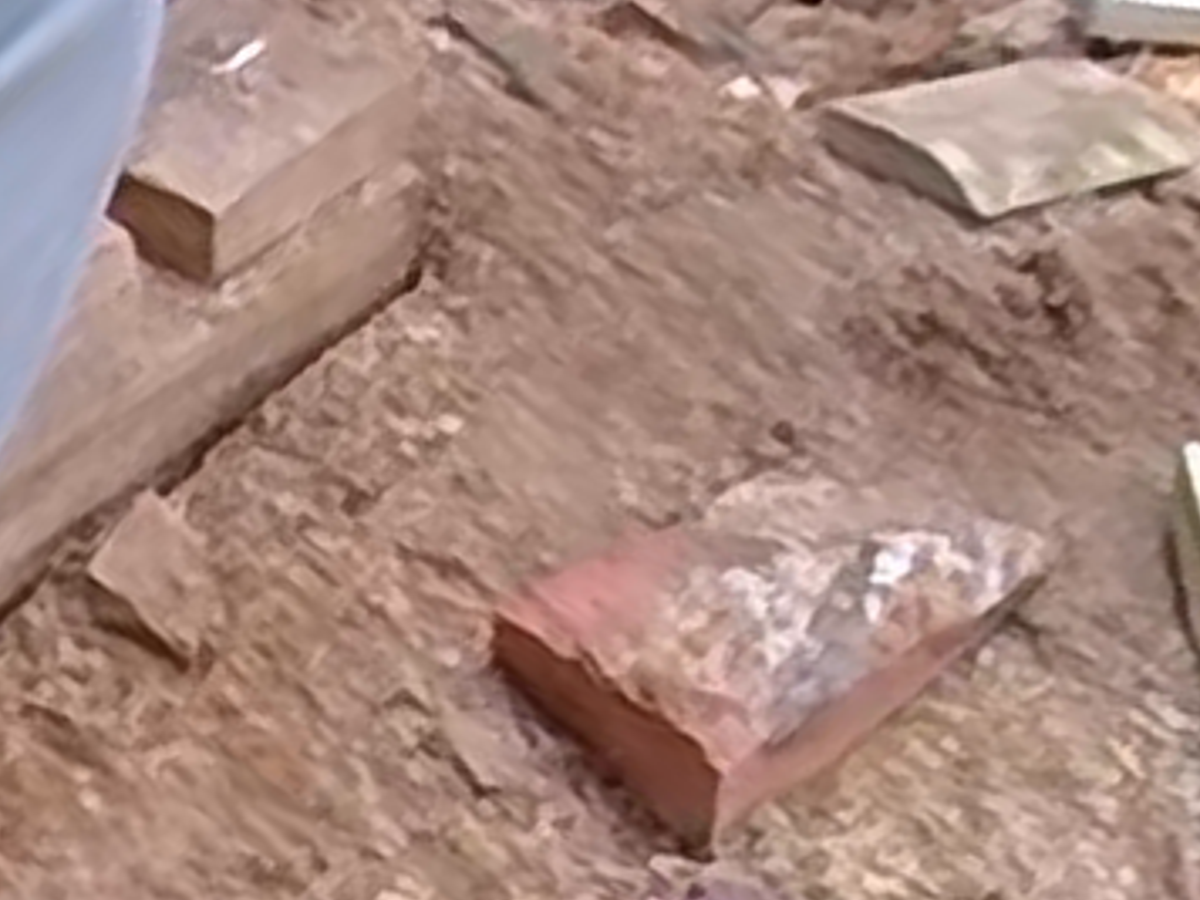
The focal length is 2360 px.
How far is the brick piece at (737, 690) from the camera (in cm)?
70.7
